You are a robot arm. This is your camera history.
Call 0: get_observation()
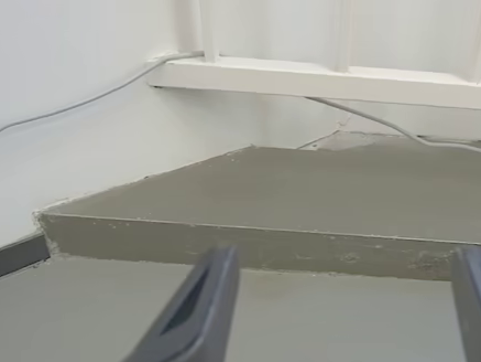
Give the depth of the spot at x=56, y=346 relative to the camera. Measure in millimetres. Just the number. 706
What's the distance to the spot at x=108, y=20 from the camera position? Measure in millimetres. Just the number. 753
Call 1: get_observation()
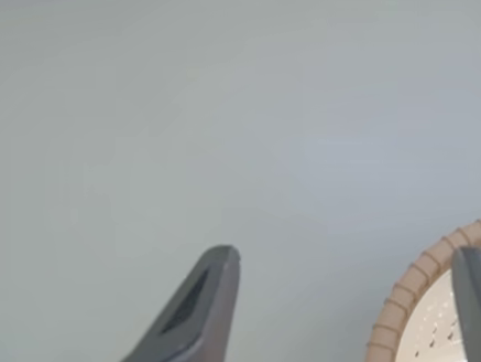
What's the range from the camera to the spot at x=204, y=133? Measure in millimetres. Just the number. 388
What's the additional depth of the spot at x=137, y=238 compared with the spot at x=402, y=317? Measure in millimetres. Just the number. 180
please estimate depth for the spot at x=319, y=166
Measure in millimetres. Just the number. 367
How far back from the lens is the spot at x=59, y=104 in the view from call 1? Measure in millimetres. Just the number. 411
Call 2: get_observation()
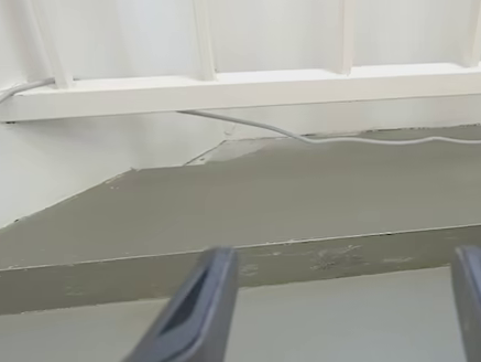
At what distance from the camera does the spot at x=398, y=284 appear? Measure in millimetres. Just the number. 755
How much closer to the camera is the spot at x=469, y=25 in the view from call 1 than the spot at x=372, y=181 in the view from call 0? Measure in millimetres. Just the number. 468
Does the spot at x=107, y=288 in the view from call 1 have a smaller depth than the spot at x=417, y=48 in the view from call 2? Yep
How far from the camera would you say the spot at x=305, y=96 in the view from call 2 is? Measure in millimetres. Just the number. 771
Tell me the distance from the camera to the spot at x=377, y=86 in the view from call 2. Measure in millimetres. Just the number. 765
